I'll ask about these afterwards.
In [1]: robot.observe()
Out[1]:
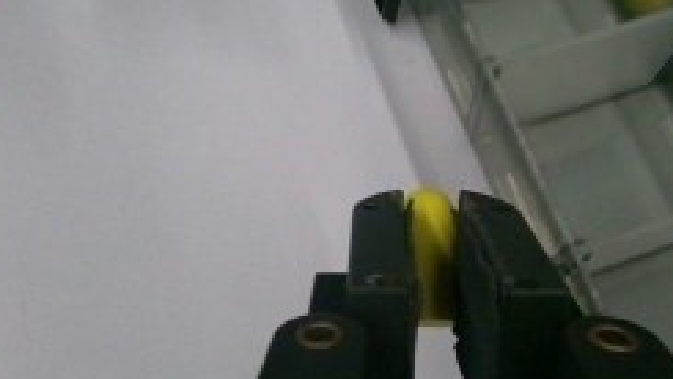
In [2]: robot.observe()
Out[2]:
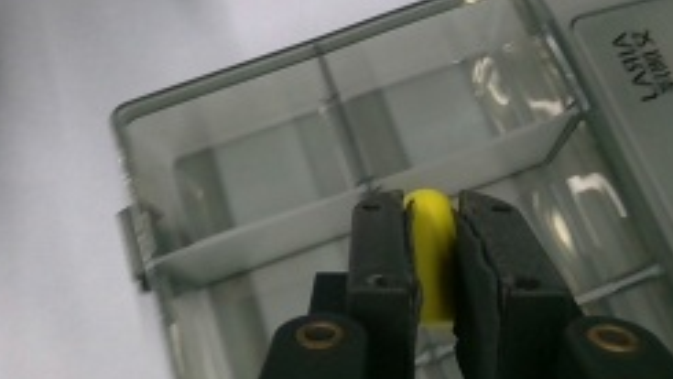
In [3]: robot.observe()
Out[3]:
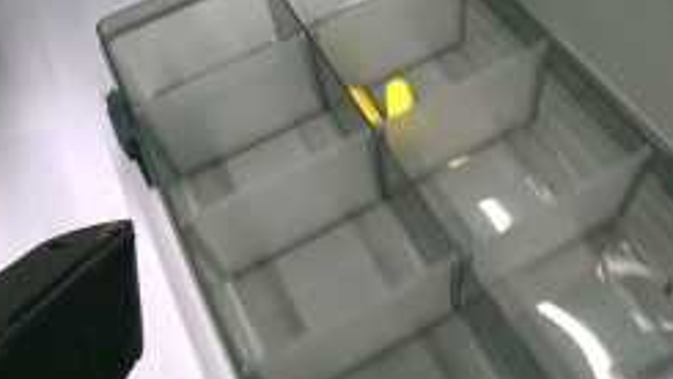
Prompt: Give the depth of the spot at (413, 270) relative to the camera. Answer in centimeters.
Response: I'd estimate 20 centimeters.

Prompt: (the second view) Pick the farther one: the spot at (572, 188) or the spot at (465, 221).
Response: The spot at (572, 188) is further.

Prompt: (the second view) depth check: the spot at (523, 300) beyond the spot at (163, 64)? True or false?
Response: False

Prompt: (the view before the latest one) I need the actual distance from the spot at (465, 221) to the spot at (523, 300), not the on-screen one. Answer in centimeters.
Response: Estimated: 2 centimeters.

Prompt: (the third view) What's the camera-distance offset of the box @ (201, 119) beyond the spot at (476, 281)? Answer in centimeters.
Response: It's 6 centimeters deeper.

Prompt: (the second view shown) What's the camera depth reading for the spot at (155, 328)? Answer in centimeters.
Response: Around 20 centimeters.

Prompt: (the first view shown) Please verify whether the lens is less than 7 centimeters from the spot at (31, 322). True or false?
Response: False

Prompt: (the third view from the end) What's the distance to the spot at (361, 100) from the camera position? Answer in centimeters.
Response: It's about 19 centimeters away.

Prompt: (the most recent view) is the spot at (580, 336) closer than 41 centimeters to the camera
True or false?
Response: True

